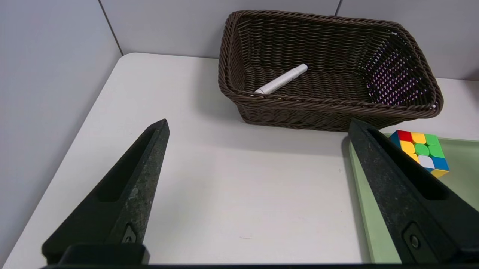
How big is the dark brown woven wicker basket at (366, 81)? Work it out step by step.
Real span: about 29.9 cm
Edge pixels: (219, 64), (435, 81)
Span in pixels = sqrt((435 - 219)^2 + (81 - 64)^2) = 217 px
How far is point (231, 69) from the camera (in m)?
0.362
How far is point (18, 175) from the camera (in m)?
0.299
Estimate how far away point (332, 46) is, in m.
0.432
